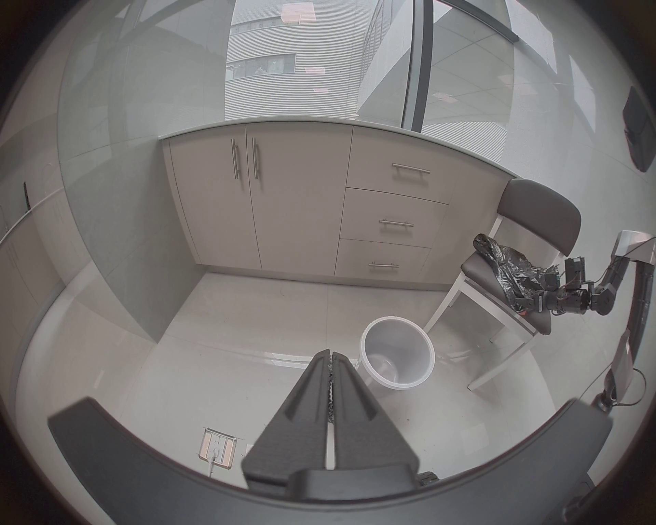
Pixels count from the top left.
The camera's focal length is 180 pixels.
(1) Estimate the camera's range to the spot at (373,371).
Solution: about 40.7 cm
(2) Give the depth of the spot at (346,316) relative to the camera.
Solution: about 83.9 cm
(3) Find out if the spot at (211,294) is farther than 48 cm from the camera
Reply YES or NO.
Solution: YES
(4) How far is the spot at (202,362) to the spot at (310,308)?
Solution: about 54.6 cm
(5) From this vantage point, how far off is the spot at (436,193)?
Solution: about 61.5 cm
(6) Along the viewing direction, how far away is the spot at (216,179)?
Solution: about 60.2 cm
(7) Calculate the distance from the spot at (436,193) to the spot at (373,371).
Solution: about 67.9 cm
